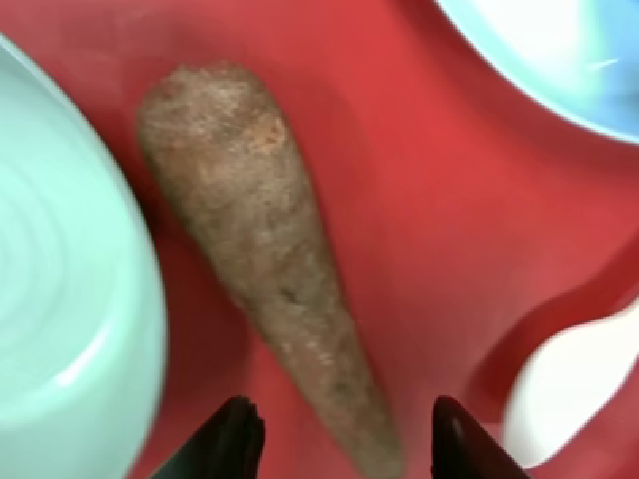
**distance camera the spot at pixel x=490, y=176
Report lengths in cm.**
I'd estimate 14.7 centimeters.

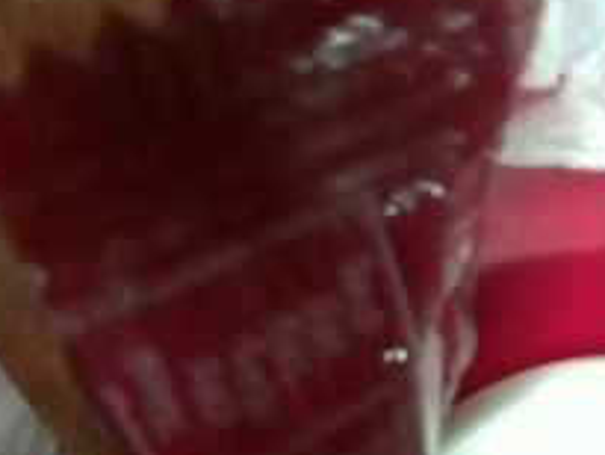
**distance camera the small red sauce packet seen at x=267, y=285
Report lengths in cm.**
I'd estimate 6.6 centimeters.

